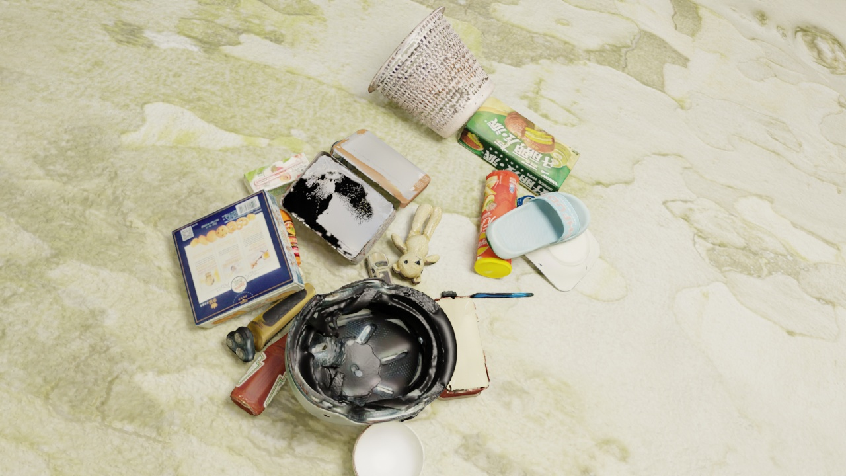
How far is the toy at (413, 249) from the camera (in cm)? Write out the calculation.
Edges: (421, 204), (416, 284)
Real span across the line of sight ≈ 15.1 cm
Apparent span = sqrt((421 - 416)^2 + (284 - 204)^2) = 80 px
Focal length ≈ 610 px
Distance = focal length * real span / apparent span = 610 * 15.1 / 80 = 115.1 cm
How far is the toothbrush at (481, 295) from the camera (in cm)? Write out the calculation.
Edges: (440, 294), (533, 294)
Real span across the line of sight ≈ 17.7 cm
Apparent span = 533 - 440 = 93 px
Distance = focal length * real span / apparent span = 610 * 17.7 / 93 = 116.1 cm
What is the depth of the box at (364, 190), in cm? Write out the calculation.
Edges: (393, 148), (317, 235)
Real span across the line of sight ≈ 21.4 cm
Apparent span = sqrt((393 - 317)^2 + (235 - 148)^2) = 116 px
Distance = focal length * real span / apparent span = 610 * 21.4 / 116 = 112.5 cm
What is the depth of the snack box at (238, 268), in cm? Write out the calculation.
Edges: (184, 282), (288, 238)
Real span across the line of sight ≈ 19.0 cm
Apparent span = sqrt((288 - 184)^2 + (282 - 238)^2) = 113 px
Distance = focal length * real span / apparent span = 610 * 19.0 / 113 = 102.6 cm
